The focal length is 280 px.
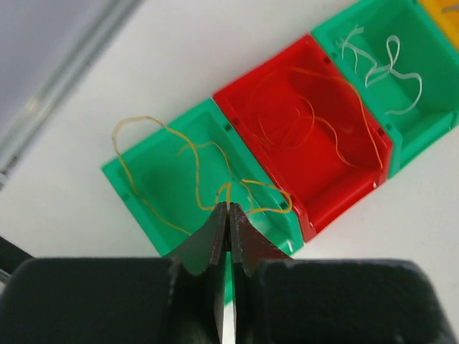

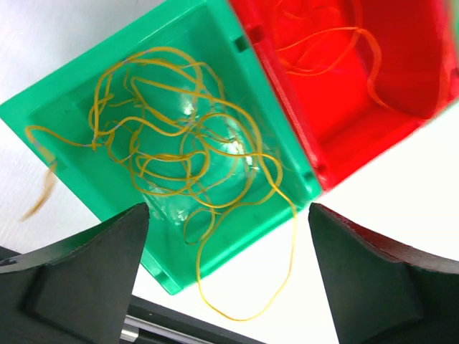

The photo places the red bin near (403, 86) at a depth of twenty-three centimetres.
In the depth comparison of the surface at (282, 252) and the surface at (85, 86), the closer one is the surface at (85, 86).
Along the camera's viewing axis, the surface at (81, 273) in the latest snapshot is eight centimetres out.
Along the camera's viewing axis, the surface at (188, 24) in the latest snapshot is sixteen centimetres out.
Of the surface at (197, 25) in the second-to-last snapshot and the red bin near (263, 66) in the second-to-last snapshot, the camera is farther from the surface at (197, 25) in the second-to-last snapshot.
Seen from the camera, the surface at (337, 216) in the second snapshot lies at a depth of twelve centimetres.
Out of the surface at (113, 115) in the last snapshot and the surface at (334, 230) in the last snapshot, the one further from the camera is the surface at (113, 115) in the last snapshot.
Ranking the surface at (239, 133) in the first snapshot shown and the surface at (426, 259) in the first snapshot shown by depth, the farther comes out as the surface at (426, 259) in the first snapshot shown.
